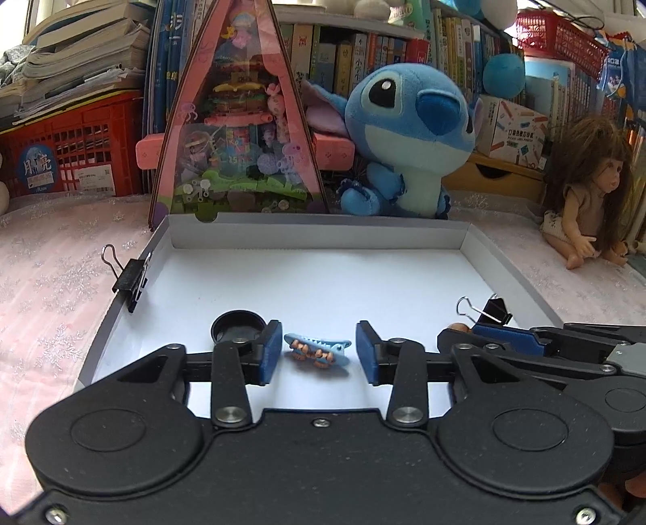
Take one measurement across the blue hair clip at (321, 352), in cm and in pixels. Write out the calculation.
Real size ≈ 3.1 cm
Edges: (290, 348), (345, 355)
Size in pixels = sqrt((345 - 290)^2 + (355 - 348)^2) = 55 px
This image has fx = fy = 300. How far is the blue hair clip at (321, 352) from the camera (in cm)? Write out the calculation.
Distance = focal length * real size / size in pixels = 300 * 3.1 / 55 = 16.9 cm
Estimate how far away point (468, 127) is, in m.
0.262
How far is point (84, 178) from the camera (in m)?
0.304
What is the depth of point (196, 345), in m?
0.169
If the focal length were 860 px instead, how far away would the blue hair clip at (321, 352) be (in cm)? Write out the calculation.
Distance = focal length * real size / size in pixels = 860 * 3.1 / 55 = 48.5 cm
